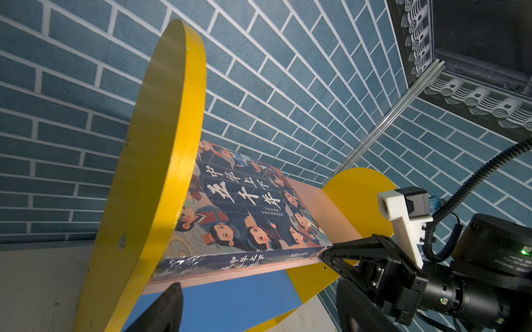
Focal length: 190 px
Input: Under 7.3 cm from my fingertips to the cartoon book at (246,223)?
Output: no
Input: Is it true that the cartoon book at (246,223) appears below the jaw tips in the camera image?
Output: no
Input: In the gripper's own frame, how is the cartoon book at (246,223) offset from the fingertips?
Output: left: 1.1 cm, down: 3.4 cm, forward: 9.1 cm
